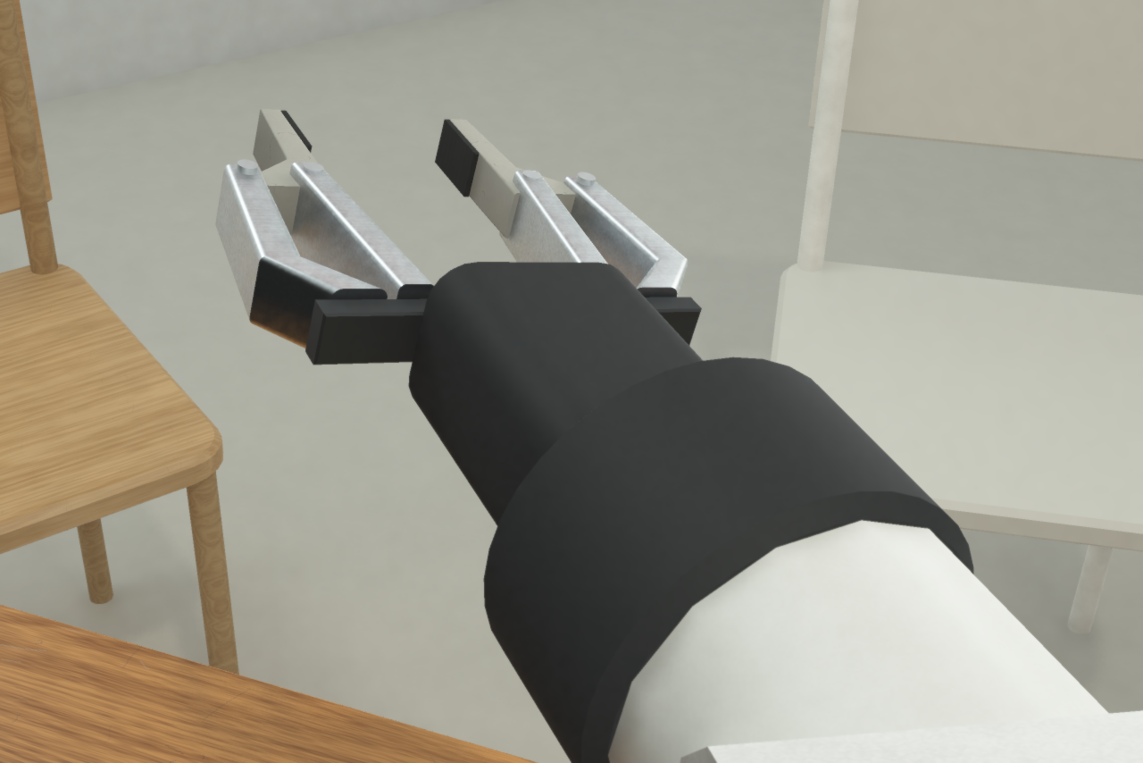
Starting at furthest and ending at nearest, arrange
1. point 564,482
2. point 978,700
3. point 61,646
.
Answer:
point 61,646 > point 564,482 > point 978,700

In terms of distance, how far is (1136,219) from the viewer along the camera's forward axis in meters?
2.87

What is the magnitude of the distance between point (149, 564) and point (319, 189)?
175.7cm

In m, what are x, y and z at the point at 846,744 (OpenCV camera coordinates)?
(0.034, 0.045, 0.201)

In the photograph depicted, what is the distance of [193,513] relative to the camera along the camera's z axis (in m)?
1.49

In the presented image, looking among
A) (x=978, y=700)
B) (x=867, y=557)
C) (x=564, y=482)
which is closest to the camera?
(x=978, y=700)

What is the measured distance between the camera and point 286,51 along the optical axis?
338.7cm

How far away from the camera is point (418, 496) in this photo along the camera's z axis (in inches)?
84.60

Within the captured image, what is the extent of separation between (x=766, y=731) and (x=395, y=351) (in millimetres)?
132

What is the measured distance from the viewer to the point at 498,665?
6.196 feet

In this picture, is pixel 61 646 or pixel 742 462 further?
pixel 61 646

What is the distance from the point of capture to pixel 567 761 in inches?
69.58

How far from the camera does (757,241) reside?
108.74 inches

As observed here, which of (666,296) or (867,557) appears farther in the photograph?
(666,296)

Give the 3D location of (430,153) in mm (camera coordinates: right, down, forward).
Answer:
(-262, -425, 3007)

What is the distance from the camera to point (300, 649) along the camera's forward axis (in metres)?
1.90

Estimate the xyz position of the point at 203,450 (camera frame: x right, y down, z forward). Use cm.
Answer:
(-33.1, 6.2, 145.1)

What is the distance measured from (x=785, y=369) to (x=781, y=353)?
4.445 ft

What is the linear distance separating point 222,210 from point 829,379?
1.27 metres

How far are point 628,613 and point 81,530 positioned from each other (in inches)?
69.33

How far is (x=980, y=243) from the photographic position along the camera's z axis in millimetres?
2781

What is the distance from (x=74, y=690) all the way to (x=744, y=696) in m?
0.40

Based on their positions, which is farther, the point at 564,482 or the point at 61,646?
the point at 61,646
